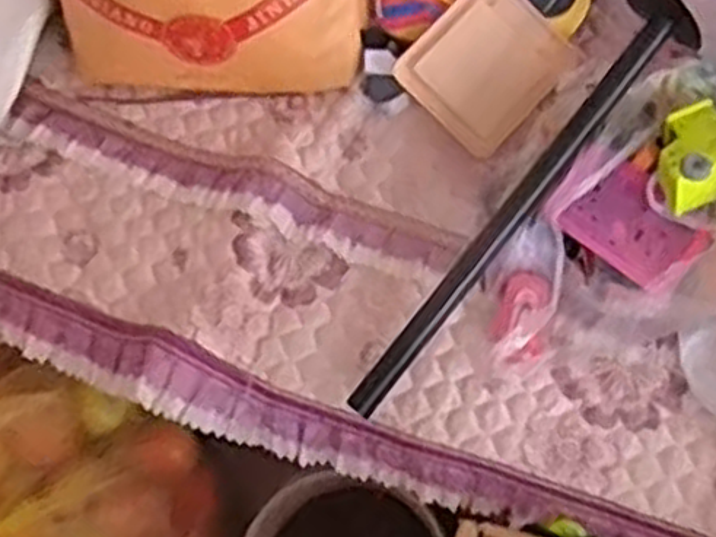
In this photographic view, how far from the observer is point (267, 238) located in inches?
35.20

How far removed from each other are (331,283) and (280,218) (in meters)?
0.07

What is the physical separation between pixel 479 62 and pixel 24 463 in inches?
23.70

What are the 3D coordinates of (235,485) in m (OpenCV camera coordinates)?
(-0.126, 0.226, 1.074)

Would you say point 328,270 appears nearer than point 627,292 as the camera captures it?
No

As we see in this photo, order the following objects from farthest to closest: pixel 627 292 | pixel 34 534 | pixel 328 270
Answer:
1. pixel 34 534
2. pixel 328 270
3. pixel 627 292

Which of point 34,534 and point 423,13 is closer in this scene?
point 423,13

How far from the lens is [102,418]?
3.508 ft

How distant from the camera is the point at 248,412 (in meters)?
0.88

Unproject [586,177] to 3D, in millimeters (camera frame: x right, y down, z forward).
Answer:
(194, -77, 819)

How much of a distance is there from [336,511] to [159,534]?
0.19m

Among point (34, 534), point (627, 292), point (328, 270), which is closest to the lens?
point (627, 292)

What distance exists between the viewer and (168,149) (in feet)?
3.16

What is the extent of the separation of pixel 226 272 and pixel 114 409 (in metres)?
0.27

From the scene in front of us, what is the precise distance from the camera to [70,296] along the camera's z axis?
91.0 cm

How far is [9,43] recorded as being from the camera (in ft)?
2.97

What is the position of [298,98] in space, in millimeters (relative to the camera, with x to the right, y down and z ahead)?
(-57, -165, 959)

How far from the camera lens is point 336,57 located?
0.93 meters

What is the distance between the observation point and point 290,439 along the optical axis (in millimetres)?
879

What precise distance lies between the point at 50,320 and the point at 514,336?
41.0 centimetres

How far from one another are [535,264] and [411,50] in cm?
23.9

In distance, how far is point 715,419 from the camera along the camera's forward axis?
820 millimetres

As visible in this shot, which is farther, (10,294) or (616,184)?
(10,294)
